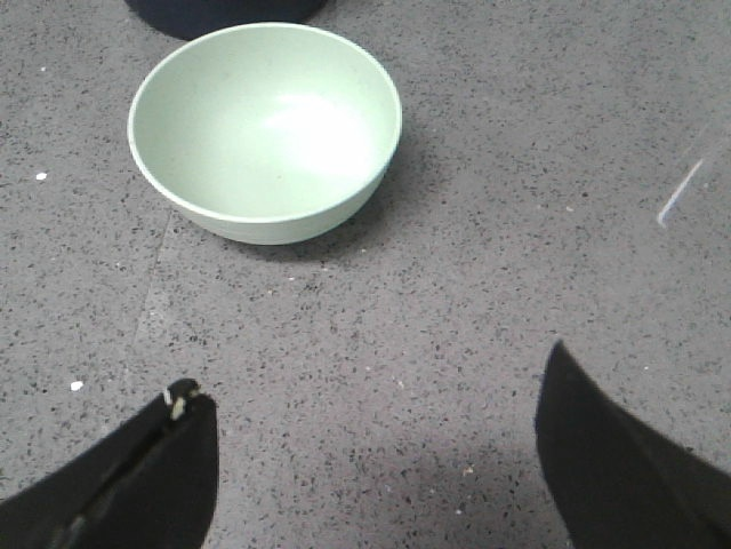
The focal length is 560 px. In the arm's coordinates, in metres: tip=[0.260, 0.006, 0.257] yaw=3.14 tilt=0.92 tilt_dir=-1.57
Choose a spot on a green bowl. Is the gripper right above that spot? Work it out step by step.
Green bowl: pixel (265, 125)
Spot straight below the gripper: (380, 517)
Error right in the picture: about -0.062 m
Error up in the picture: about 0.216 m
Picture right, in the arm's axes = (cos(yaw), sin(yaw)) = (cos(3.14), sin(3.14)) = (-1.000, 0.002)
Picture up, in the arm's axes = (-sin(yaw), cos(yaw)) = (-0.002, -1.000)
Move = error right * picture right + error up * picture up = -0.062 * (-1.000, 0.002) + 0.216 * (-0.002, -1.000) = (0.062, -0.216) m
New position = tip + move = (0.260, 0.006) + (0.062, -0.216) = (0.322, -0.210) m
Distance to move = sqrt(0.062^2 + (-0.216)^2) = 0.225 m
Lined up (within 0.02 m)? 0.225 >= 0.02, so no
